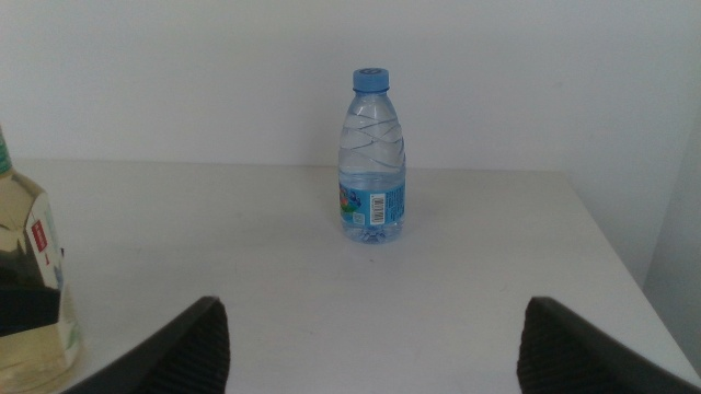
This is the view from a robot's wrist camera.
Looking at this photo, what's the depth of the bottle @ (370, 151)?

Approx. 17.8 in

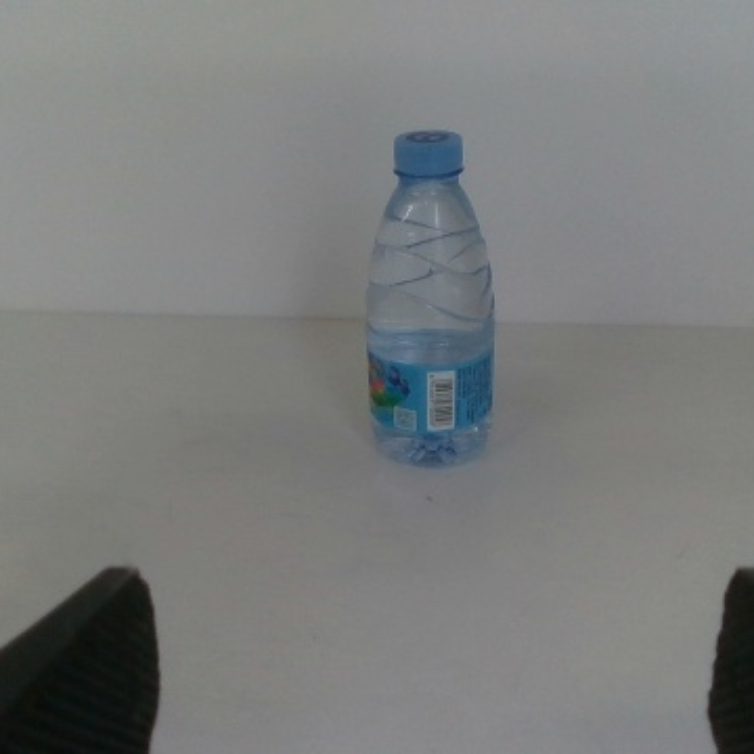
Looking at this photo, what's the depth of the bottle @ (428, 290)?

Approx. 17.8 in

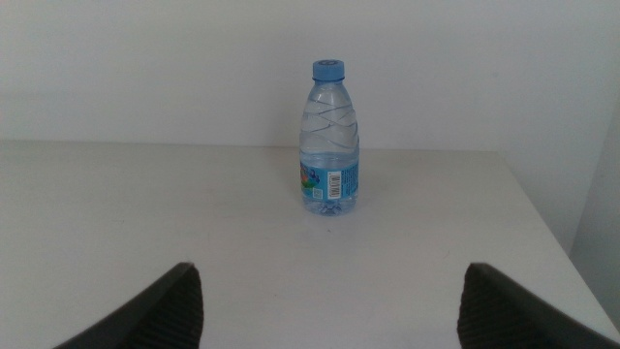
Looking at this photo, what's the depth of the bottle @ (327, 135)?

Approx. 17.8 in

